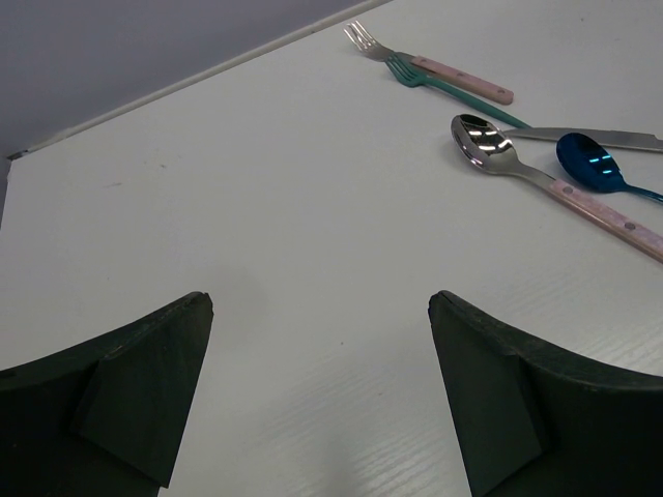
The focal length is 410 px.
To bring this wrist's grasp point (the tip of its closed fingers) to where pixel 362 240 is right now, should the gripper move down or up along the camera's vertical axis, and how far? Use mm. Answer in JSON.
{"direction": "up", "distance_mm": 27}

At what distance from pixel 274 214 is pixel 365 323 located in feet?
0.435

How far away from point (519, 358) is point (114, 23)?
0.575 m

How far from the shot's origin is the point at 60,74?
493 millimetres

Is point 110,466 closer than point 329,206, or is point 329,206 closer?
point 110,466

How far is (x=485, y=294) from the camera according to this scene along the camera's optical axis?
0.882 feet

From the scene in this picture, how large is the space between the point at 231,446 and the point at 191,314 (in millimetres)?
157

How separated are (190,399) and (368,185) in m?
0.255

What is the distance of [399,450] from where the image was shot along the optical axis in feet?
0.742

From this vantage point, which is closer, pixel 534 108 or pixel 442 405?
pixel 442 405

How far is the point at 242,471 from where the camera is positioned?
9.33 inches

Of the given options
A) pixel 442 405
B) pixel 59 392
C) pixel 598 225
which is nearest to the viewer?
pixel 59 392

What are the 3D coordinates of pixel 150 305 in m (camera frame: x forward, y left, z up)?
(0.321, 0.146, -0.041)

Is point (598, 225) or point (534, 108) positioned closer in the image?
point (598, 225)

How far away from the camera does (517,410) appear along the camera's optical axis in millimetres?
84

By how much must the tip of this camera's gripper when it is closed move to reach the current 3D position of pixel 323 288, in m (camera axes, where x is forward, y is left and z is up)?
(0.148, 0.002, -0.009)

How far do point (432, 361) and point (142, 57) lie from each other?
1.683ft

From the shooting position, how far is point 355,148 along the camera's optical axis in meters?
0.377

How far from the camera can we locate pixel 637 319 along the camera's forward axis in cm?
24.0

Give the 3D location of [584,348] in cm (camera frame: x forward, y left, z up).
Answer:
(23.7, -14.8, -5.6)

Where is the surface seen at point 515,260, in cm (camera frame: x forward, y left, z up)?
(27.8, -12.5, -0.4)

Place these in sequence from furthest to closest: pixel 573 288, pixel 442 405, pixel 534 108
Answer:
pixel 534 108
pixel 573 288
pixel 442 405

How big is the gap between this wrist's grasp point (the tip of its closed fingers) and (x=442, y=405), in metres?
0.132

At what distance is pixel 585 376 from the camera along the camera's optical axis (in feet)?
0.232

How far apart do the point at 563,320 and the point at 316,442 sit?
168 mm

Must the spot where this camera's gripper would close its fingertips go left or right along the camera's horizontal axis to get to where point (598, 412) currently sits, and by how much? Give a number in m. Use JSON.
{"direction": "right", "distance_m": 0.045}

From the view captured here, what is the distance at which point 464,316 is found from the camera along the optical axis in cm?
11.7
